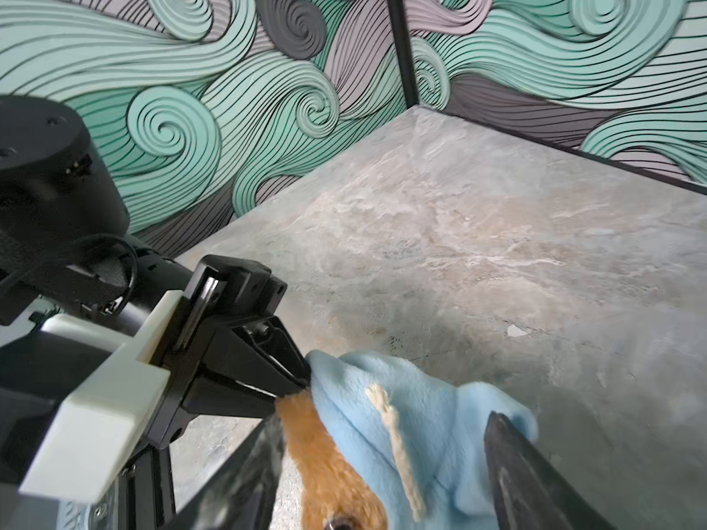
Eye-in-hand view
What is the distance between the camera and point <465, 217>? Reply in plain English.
Point <465, 217> is at a depth of 0.459 m.
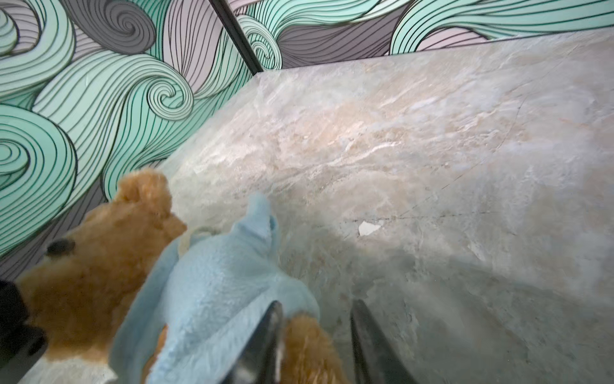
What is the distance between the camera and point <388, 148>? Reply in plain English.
Point <388, 148> is at a depth of 0.261 m.
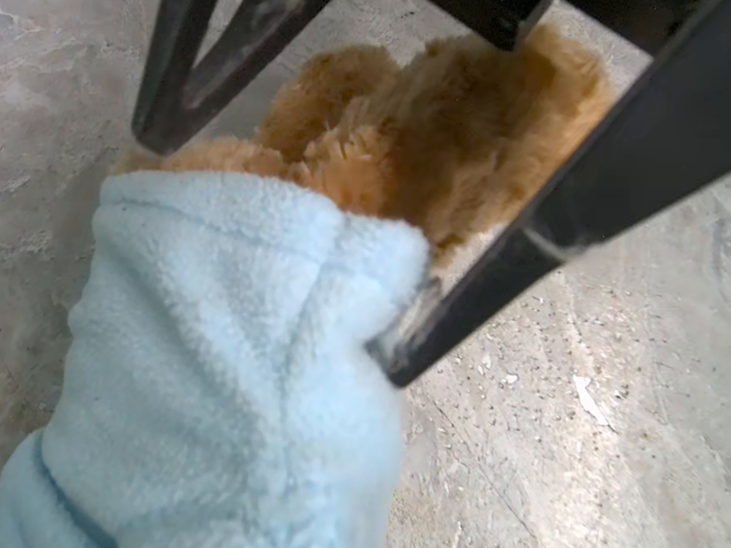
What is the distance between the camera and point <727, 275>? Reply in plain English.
Point <727, 275> is at a depth of 0.288 m.
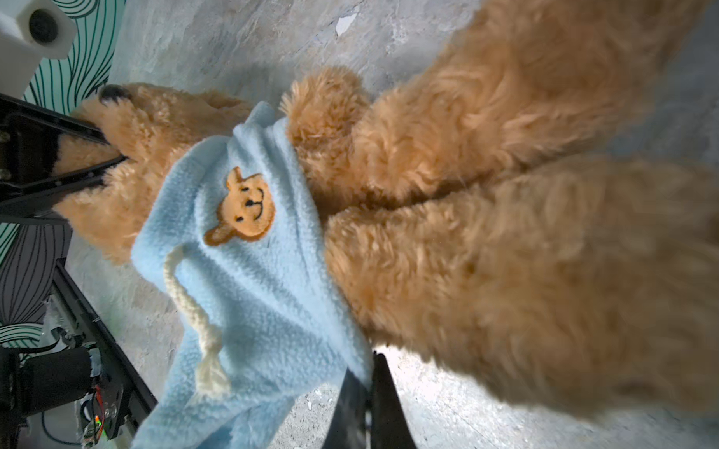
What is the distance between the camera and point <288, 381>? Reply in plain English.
Point <288, 381> is at a depth of 0.094 m.
